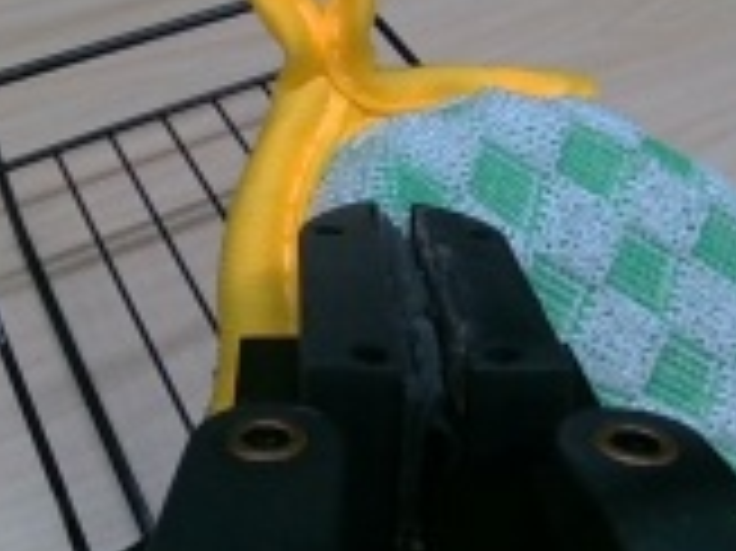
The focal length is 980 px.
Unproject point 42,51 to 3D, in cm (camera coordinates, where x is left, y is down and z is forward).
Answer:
(12.8, -8.8, 37.5)

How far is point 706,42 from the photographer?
0.39m

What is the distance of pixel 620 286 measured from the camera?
13.9 cm

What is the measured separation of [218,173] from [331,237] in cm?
24.0

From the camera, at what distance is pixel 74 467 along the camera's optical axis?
27.0cm

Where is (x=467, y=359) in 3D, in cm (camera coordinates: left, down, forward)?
(-0.8, 0.7, 8.3)

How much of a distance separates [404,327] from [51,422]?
0.21 meters

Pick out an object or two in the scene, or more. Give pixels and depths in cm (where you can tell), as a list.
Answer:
- pot holder [638, 259]: 14.2 cm
- wire rack [101, 205]

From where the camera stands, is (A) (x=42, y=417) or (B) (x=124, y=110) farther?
(B) (x=124, y=110)

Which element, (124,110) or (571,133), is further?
(124,110)

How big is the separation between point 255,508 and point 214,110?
1.005 feet

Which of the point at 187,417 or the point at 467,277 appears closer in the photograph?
the point at 467,277

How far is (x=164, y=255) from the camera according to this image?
317 millimetres

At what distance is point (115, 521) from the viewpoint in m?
0.26

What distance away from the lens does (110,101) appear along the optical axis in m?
0.36

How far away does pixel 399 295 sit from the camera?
9.6cm

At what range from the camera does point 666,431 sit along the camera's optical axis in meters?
0.08

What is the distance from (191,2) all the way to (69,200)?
116 mm
